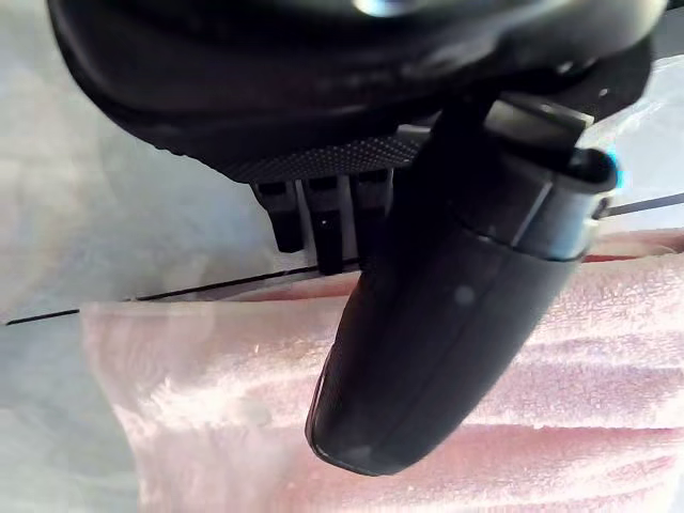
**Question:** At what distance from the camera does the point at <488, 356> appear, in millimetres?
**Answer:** 65 mm.

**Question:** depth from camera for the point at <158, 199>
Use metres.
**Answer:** 0.203 m.

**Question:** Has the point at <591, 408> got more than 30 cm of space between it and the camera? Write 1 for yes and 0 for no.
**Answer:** 0

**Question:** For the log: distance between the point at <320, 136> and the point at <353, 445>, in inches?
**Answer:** 2.9 in.

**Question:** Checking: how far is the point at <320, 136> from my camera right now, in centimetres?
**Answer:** 7.6 cm.

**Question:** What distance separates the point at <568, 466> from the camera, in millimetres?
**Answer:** 146 mm.

